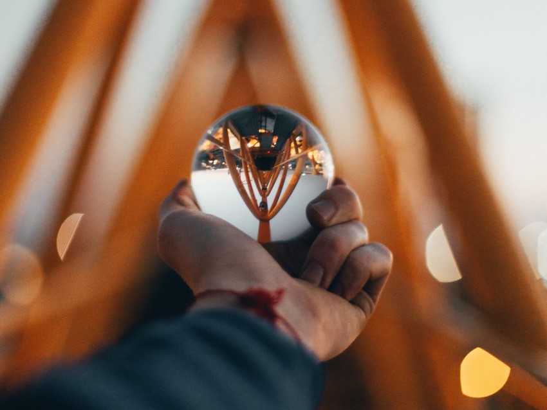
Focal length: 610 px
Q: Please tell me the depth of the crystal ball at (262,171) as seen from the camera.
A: 0.332 m
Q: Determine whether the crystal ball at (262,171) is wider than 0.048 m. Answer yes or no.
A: yes
